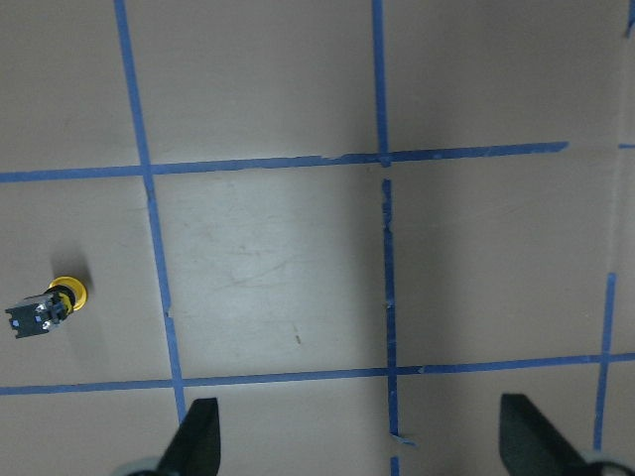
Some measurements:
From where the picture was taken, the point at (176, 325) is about 0.50 meters away.
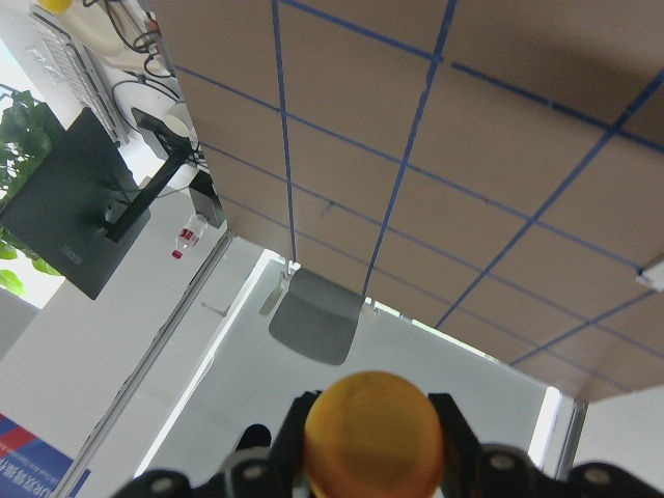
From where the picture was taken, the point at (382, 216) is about 1.04 meters away.
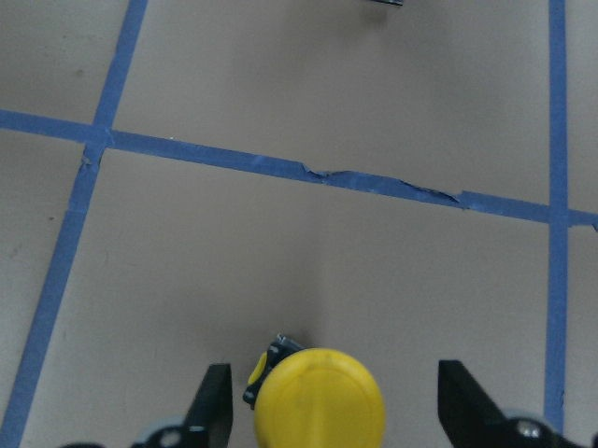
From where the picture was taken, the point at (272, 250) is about 0.21 meters away.
